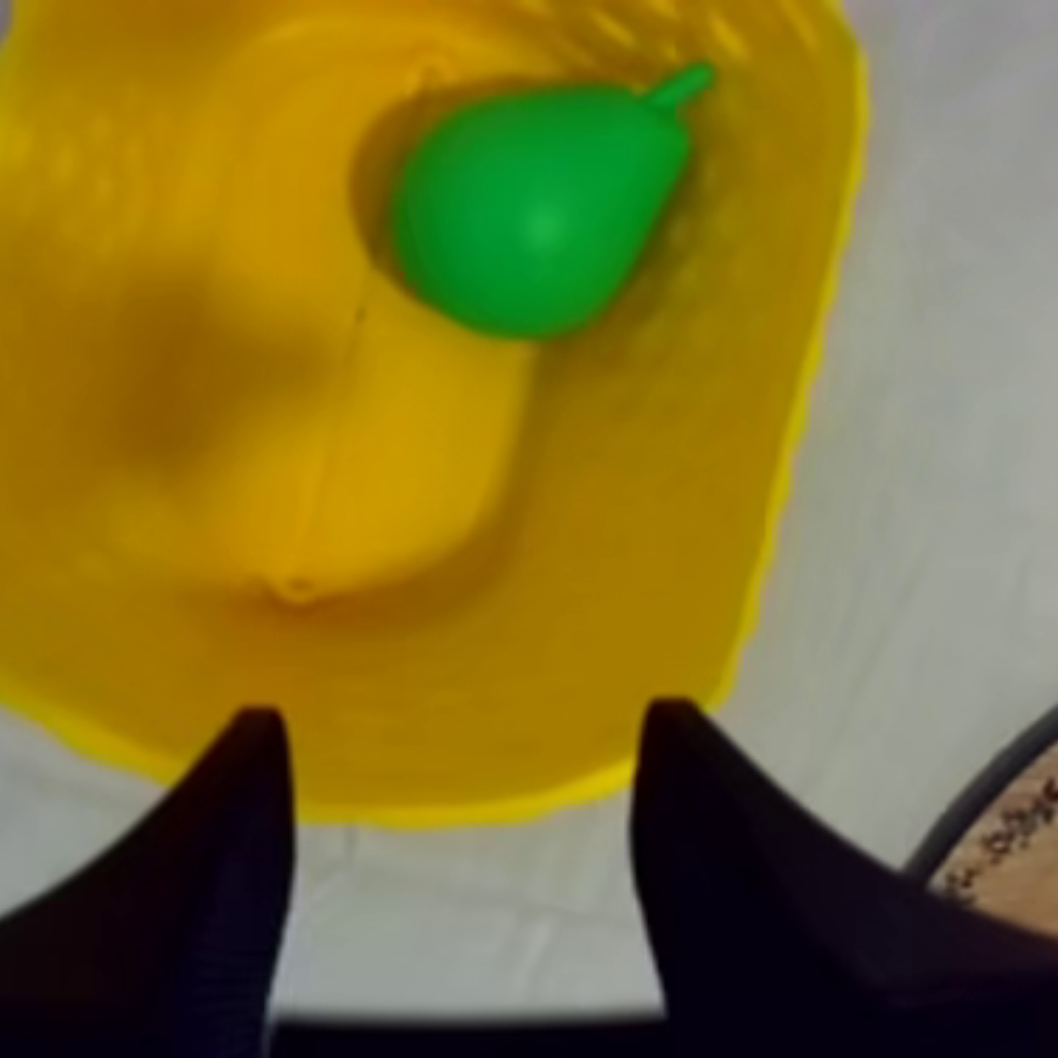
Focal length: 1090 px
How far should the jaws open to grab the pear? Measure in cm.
About 7.4 cm.
